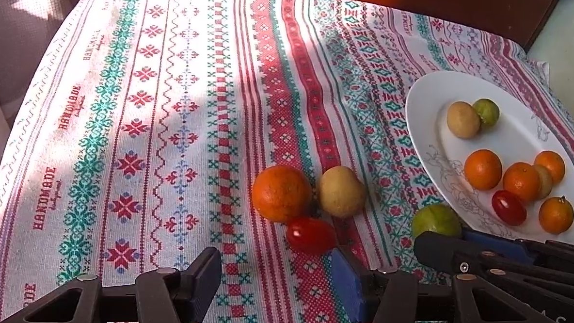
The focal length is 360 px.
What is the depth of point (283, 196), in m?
0.185
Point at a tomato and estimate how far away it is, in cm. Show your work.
Pixel: (310, 235)
Opposite edges: (286, 236), (336, 236)
Size in the image = 336 − 286 = 50 px
True size ≈ 2.7 cm
Depth = focal length × true size / size in the image = 360 × 2.7 / 50 = 19.4 cm
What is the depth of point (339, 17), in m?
0.347
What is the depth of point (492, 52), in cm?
40.0
